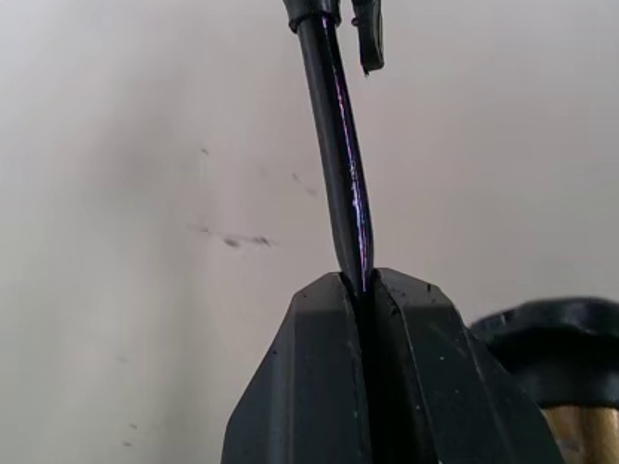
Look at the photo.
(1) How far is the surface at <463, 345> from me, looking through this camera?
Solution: 7 centimeters
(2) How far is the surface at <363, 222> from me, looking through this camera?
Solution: 10 centimeters
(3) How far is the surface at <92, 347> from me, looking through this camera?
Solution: 14 centimeters
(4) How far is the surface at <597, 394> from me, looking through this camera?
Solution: 11 centimeters
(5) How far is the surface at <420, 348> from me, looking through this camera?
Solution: 7 centimeters
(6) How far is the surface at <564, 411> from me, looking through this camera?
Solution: 11 centimeters
